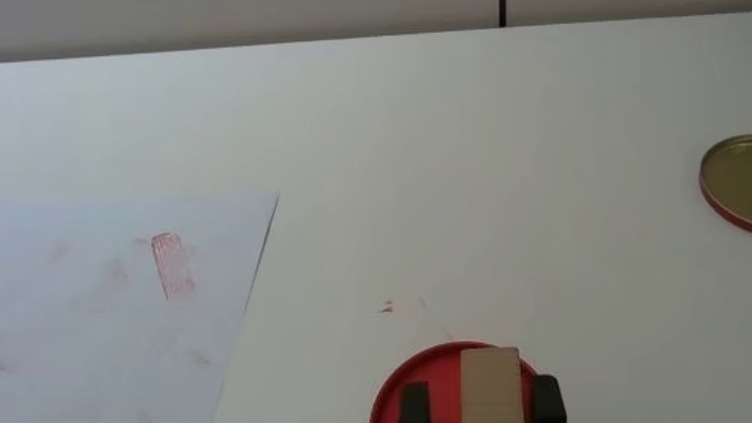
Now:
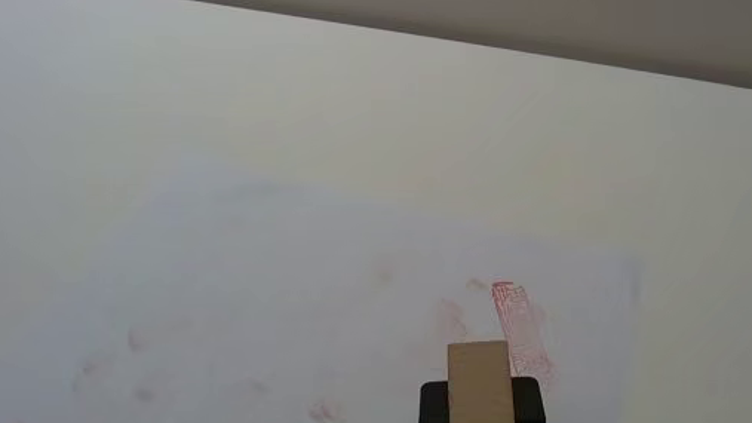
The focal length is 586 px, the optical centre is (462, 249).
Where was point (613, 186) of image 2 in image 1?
[258, 143]
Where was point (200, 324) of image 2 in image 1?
out of view
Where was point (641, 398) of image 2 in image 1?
[265, 284]
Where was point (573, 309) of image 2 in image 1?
[217, 239]
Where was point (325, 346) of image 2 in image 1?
out of view
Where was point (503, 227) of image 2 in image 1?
[163, 196]
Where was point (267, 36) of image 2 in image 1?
out of view
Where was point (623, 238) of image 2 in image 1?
[262, 178]
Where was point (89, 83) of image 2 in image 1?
out of view
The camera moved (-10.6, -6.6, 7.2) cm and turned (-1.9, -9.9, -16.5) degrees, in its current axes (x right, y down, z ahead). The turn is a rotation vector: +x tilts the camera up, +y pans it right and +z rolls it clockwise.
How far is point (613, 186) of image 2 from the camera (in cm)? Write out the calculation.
Same point in image 1: (258, 143)
Lens distortion: small
Without the rotation = (258, 143) rotated by (1.9, 9.9, 16.5) degrees = (403, 90)
Shift in x = 403 - 613 = -210 px
Pixels from centre = 403 - 462 = -59 px
Depth = (focal length * move right - pixels from centre * move ahead) / shift = (586 * (-10.6) - (-59) * 7.2) / (-210) = (-6211.6 - (-424.8)) / (-210) = -5786.8 / (-210) = 27.6 cm
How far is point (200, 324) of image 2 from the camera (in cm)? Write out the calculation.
Same point in image 1: out of view, so can't triangulate
Depth by eye ≈ 22.6 cm
